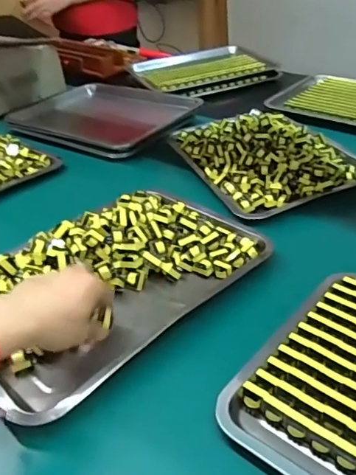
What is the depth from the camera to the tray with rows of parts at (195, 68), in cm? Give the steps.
Edges: (141, 84), (271, 61)
True span across the line of sight ≈ 37.9 cm
Apparent span = √((271 - 141)² + (84 - 61)²) = 132 px
Focal length ≈ 460 px
Depth = focal length · true span / apparent span = 460 · 37.9 / 132 = 132.1 cm
